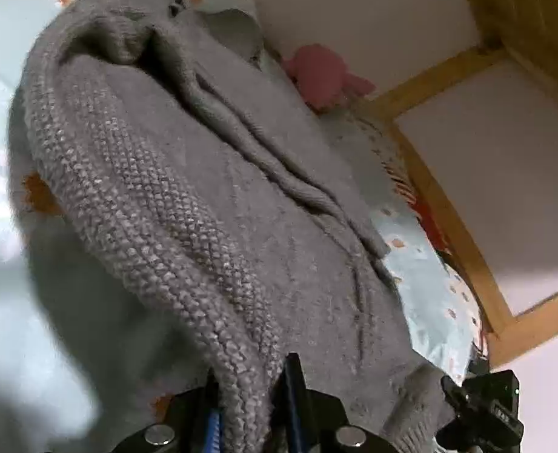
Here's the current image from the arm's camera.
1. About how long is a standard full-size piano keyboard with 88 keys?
About 4 feet (1.2 m)
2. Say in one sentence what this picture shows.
A grey knitted garment or cloth lies across a pale, patterned bed cover, seen up close from a tilted camera with black gripper parts at the edge.
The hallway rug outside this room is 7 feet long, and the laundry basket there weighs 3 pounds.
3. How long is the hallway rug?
7 feet
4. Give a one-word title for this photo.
Knitwear
5. Estimate depth: the pink plush toy at (326, 76).
100.4 centimeters.
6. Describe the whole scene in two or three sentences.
A grey knitted item is spread over a light blue cover with a floral print, and it fills much of the view. Behind it are a pinkish-red soft-looking object, a wooden frame and a pale wall. Black mechanical parts show along the bottom and right edges.
7. How far is the point at (432, 11) from me, looking through this camera?
121.3 centimeters.
8. The point at (473, 313) is how far from the camera?
74.3 centimeters.
